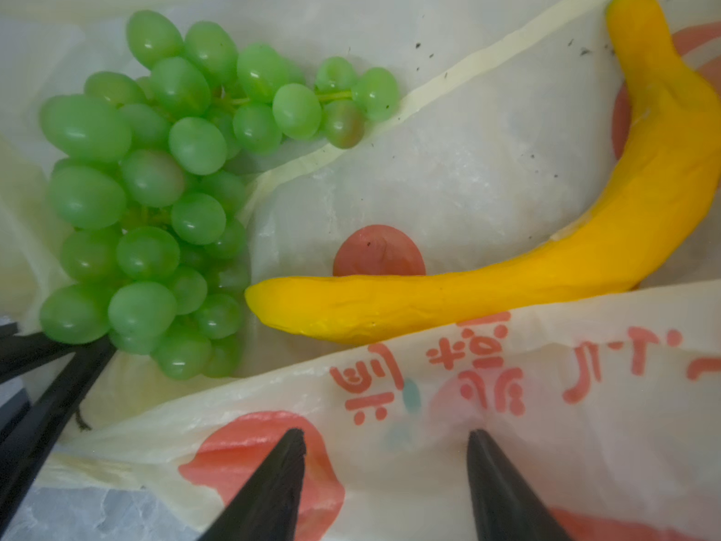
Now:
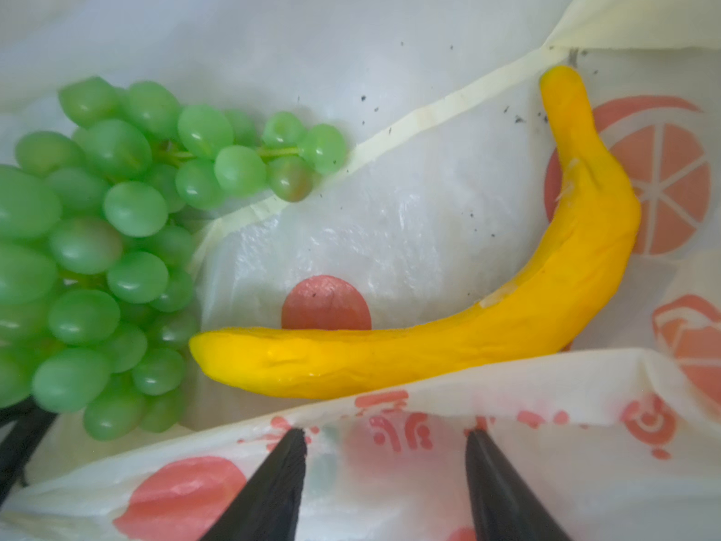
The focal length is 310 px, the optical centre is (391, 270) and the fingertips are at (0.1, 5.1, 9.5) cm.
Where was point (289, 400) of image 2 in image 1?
[351, 343]
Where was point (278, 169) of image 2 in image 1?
[332, 112]
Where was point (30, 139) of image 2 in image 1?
[97, 77]
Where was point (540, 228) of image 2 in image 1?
[608, 164]
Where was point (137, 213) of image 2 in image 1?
[200, 148]
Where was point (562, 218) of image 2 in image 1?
[640, 143]
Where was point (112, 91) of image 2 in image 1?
[174, 30]
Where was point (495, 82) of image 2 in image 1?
[558, 15]
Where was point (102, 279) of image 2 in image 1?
[166, 218]
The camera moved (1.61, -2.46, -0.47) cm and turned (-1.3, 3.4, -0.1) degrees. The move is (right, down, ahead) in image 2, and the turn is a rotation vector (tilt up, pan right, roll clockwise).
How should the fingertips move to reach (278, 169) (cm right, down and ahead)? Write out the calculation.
Match in image 1: (332, 112)
Lens distortion: small
With the camera's turn undone = (332, 112) rotated by (1.3, -3.4, 0.1) degrees = (312, 101)
Disparity in y = 101 - 169 = -68 px
Pixels from centre = 101 - 270 = -169 px
Depth = (focal length · move down - pixels from centre · move ahead) / disparity = (310 · (-2.46) - (-169) · (-0.47)) / (-68) = (-762.6 - 79.43) / (-68) = -842.03 / (-68) = 12.4 cm
Right of the camera ≈ -4.5 cm
Down from the camera ≈ -3.8 cm
Offset = (right, down, depth) - fingertips = (-4.5, -3.8, 12.4) - (0.1, 5.1, 9.5) = (-4.6, -8.9, 2.9) cm
Between the fingers? no
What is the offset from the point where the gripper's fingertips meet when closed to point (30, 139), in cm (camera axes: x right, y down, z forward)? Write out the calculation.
Match in image 1: (97, 77)
Lens distortion: small
With the camera's turn undone = (97, 77) rotated by (1.3, -3.4, 0.1) degrees = (55, 54)
Disparity in y = 54 - 139 = -85 px
Pixels from centre = 54 - 270 = -216 px
Depth = (focal length · move down - pixels from centre · move ahead) / disparity = (310 · (-2.46) - (-216) · (-0.47)) / (-85) = (-762.6 - 101.52) / (-85) = -864.12 / (-85) = 10.2 cm
Right of the camera ≈ -12.0 cm
Down from the camera ≈ -4.1 cm
Offset = (right, down, depth) - fingertips = (-12.0, -4.1, 10.2) - (0.1, 5.1, 9.5) = (-12.1, -9.2, 0.7) cm
Between the fingers? no
